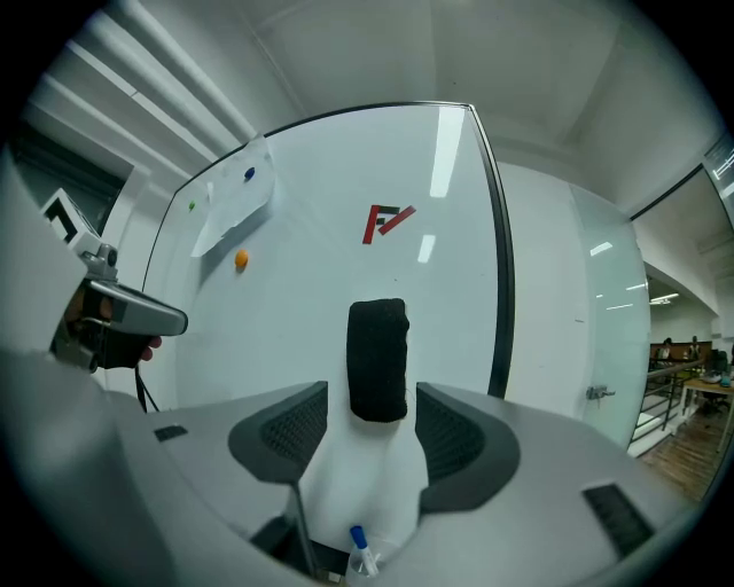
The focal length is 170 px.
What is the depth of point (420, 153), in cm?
21.5
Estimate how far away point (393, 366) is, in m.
0.15
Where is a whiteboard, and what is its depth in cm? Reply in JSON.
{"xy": [301, 258], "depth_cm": 22.2}
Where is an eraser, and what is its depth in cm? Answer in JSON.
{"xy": [377, 360], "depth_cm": 15.0}
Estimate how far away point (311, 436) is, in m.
0.08
